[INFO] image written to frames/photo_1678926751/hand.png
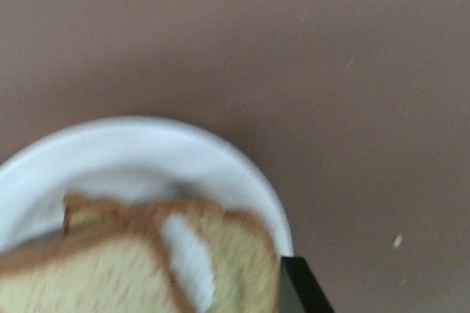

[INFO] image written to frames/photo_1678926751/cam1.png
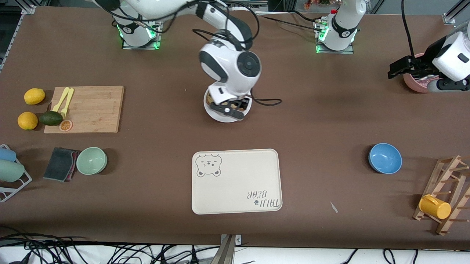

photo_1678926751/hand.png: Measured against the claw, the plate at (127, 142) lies left.
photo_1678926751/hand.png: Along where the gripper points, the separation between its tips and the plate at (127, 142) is 5.7 inches.
